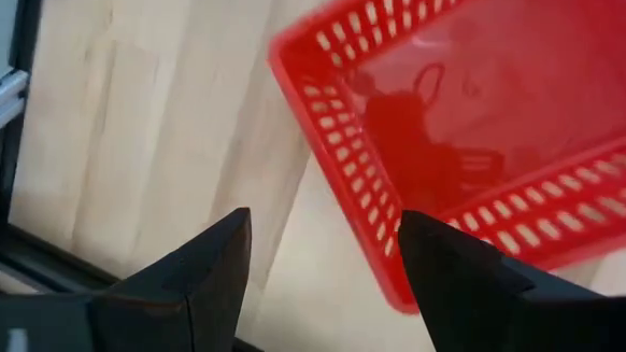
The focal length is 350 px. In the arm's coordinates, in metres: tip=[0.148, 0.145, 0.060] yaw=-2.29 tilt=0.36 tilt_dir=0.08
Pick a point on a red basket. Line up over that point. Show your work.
Red basket: at (460, 76)
Where the gripper would land: (341, 205)
Error right in the picture ≈ 0.048 m
Error up in the picture ≈ 0.053 m
Picture right, in the arm's axes = (cos(yaw), sin(yaw)) = (cos(-2.29), sin(-2.29)) = (-0.659, -0.752)
Picture up, in the arm's axes = (-sin(yaw), cos(yaw)) = (0.752, -0.659)
Move = error right × picture right + error up × picture up = 0.048 × (-0.659, -0.752) + 0.053 × (0.752, -0.659) = (0.008, -0.071) m
Target = tip + move = (0.148, 0.145) + (0.008, -0.071) = (0.156, 0.074) m
Length of the move = √(0.008² + (-0.071)²) = 0.071 m
Lined up before the move (within 0.02 m)? 0.071 ≥ 0.02, so no
